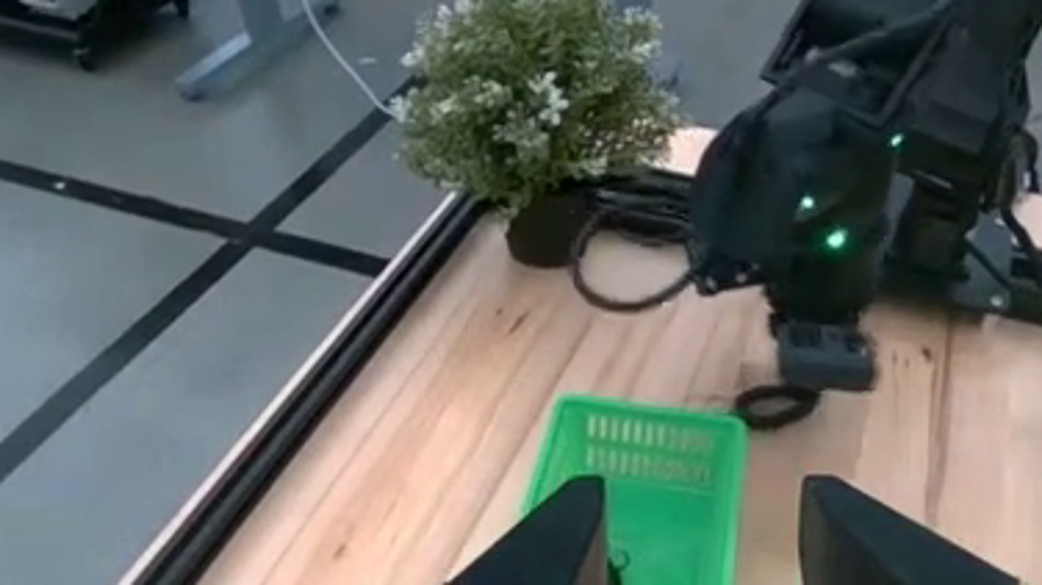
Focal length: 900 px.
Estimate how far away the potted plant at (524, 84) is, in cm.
59.9
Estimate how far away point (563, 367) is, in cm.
63.9
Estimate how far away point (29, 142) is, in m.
2.40
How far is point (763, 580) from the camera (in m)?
0.52
